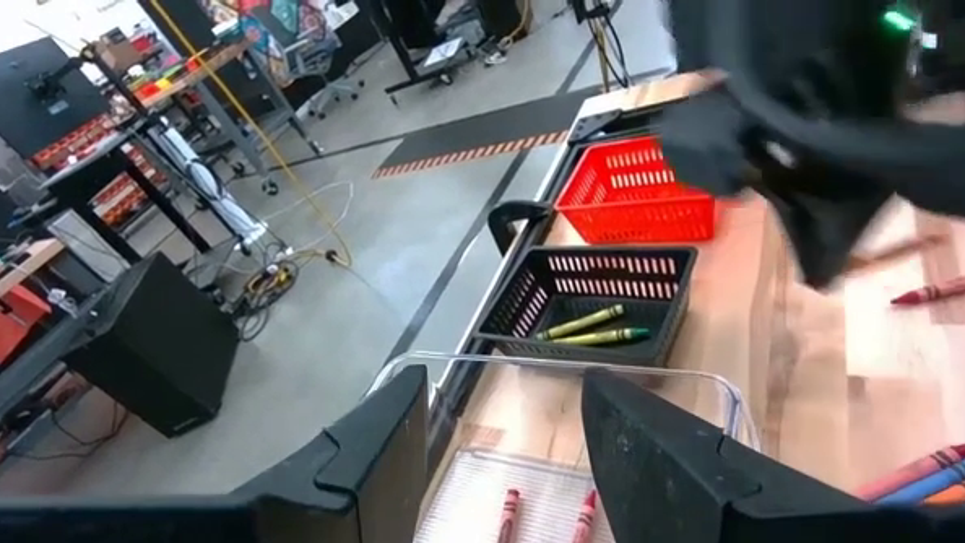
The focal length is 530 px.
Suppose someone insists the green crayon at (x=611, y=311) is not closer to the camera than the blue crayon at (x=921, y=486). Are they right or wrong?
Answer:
right
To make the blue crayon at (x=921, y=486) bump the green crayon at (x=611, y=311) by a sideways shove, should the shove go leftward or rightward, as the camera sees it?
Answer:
leftward
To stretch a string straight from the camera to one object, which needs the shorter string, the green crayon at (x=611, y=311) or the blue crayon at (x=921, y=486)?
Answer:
the blue crayon
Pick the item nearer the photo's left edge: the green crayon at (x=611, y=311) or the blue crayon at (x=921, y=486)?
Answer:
the green crayon
